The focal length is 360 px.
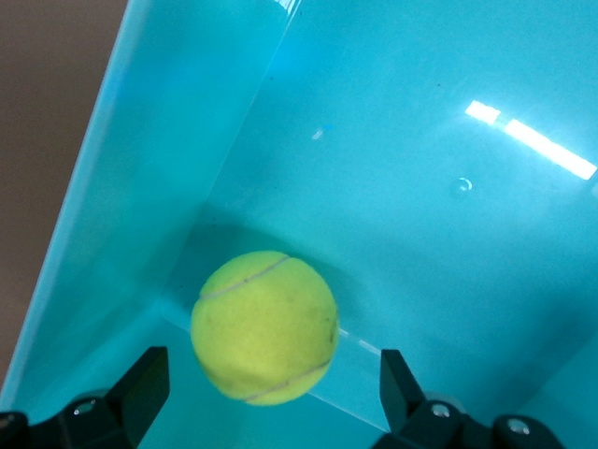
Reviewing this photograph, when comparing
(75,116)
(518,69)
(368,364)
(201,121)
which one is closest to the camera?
(201,121)

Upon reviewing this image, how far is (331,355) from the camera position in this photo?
0.154 meters

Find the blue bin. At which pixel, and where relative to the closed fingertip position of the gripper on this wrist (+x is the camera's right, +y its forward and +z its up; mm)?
[420,140], offset (66, 4, 99)

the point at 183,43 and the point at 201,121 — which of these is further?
the point at 201,121

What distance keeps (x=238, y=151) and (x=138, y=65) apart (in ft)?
0.304

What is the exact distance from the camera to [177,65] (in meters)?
0.096

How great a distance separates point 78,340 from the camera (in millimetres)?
133

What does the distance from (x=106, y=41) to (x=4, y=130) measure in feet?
0.238

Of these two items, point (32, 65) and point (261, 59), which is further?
point (32, 65)

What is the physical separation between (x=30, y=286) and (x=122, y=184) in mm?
156

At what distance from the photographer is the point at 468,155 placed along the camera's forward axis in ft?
0.551

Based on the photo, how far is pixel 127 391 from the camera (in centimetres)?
11.6

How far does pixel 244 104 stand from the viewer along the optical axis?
160 mm

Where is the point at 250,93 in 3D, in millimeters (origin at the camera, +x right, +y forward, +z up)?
(-22, 160, 59)

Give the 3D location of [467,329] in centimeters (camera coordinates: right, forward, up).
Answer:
(9.0, 19.6, -5.6)

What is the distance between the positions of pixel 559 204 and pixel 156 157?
17.9 cm

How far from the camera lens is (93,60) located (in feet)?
0.548

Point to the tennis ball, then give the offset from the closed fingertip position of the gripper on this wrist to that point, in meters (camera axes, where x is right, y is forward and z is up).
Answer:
(264, 325), offset (-0.003, -0.022, 0.021)

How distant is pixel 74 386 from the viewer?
0.148 meters
